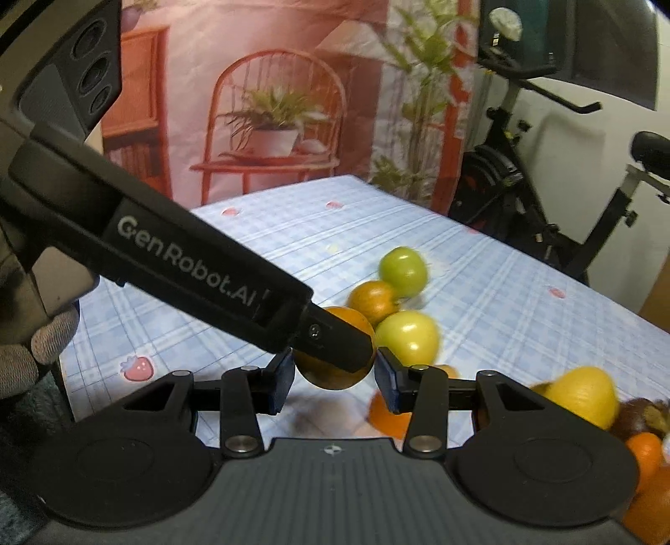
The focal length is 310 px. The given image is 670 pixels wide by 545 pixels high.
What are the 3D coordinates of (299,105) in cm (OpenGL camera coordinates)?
(-9.5, 50.6, -81.2)

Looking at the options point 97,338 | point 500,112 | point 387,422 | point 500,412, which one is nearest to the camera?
point 500,412

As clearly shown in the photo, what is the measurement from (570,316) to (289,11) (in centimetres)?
94.6

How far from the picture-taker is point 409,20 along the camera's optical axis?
0.73m

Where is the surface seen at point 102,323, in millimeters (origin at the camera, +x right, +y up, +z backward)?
(-196, -38, -212)

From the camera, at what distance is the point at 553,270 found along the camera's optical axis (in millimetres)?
378

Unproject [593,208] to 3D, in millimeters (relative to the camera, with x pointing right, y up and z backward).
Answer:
(1004, 273, -865)

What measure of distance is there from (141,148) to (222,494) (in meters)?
0.94

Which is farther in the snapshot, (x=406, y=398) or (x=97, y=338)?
(x=97, y=338)

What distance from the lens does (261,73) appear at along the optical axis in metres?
0.72

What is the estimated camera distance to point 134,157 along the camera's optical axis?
2.333 feet

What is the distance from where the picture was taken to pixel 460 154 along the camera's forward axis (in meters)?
1.05

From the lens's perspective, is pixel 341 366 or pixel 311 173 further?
pixel 311 173

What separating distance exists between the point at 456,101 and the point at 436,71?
0.14 meters

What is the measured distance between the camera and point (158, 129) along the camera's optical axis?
70.1 cm

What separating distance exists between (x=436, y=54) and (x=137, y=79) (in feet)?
3.07

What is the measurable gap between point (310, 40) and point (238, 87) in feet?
0.82

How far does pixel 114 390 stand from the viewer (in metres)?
0.16

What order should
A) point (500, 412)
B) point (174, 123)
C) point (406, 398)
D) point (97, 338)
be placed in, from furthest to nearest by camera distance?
point (174, 123)
point (97, 338)
point (406, 398)
point (500, 412)

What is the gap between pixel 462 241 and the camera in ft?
1.37

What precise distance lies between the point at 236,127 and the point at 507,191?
0.94m

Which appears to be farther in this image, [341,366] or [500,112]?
[500,112]

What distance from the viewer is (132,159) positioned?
71.1cm
